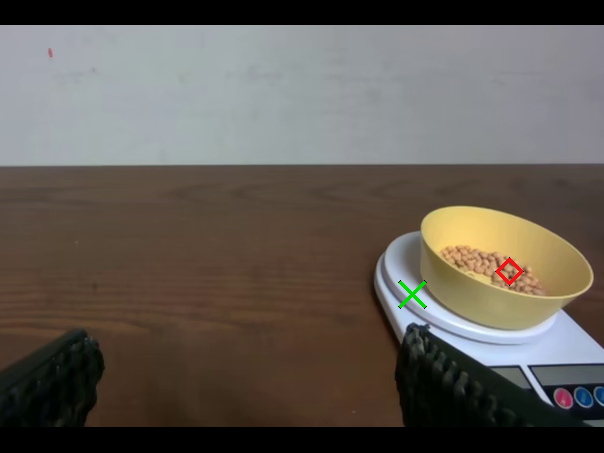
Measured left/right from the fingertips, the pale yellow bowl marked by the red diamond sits twenty-two centimetres right.
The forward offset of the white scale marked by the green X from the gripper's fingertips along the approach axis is eighteen centimetres.
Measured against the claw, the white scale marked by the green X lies right.
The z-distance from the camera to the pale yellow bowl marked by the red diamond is thirty-two centimetres.
